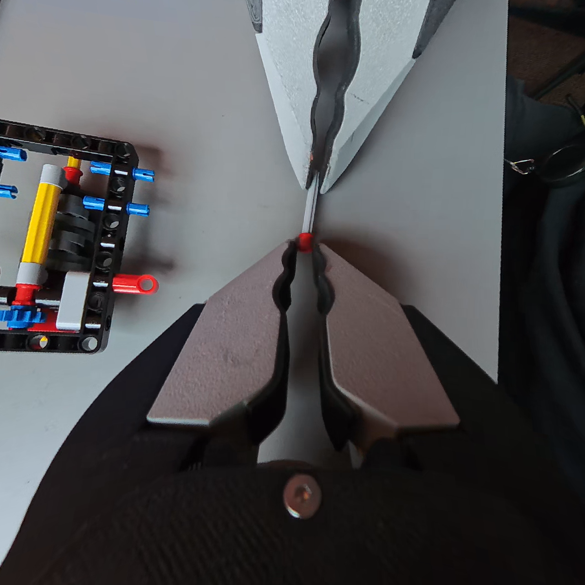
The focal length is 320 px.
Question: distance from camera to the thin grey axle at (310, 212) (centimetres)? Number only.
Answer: 15.1

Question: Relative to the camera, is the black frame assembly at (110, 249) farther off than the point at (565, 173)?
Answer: No.

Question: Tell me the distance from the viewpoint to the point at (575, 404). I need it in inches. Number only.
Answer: 6.8

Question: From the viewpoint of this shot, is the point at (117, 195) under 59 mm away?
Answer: No.

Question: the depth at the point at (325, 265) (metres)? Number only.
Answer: 0.115

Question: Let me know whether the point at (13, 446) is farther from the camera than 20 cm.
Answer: No.

